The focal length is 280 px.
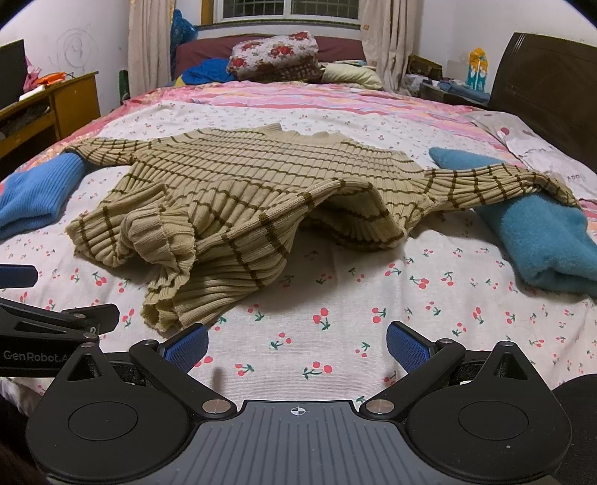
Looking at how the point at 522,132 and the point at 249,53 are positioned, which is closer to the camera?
the point at 522,132

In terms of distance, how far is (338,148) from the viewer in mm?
415

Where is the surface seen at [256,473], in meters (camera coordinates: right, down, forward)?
(-0.007, 0.037, 0.037)

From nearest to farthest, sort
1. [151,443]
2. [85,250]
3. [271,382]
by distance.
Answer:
[151,443] → [271,382] → [85,250]

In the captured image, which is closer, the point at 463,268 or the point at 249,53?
the point at 463,268

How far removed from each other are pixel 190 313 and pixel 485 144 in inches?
35.98

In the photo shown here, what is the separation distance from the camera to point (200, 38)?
1.76 m

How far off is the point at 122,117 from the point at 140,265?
0.65 meters

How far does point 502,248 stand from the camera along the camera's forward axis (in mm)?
277

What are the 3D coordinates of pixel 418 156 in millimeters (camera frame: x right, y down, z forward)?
(214, -184, 448)

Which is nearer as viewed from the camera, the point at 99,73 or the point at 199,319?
the point at 199,319

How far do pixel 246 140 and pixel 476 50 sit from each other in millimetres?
1952

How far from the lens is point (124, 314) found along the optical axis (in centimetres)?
19.5

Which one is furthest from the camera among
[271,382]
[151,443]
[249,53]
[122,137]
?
[249,53]

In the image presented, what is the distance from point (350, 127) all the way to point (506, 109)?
1.19 m

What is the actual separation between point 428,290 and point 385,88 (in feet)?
6.71

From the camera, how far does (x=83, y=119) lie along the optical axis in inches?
41.19

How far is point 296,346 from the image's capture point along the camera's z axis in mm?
183

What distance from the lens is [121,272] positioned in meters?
0.23

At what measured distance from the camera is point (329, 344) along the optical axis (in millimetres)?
187

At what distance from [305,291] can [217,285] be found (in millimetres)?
67

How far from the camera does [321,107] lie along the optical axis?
704 millimetres

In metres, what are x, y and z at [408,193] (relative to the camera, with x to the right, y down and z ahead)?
(0.124, -0.074, 0.296)
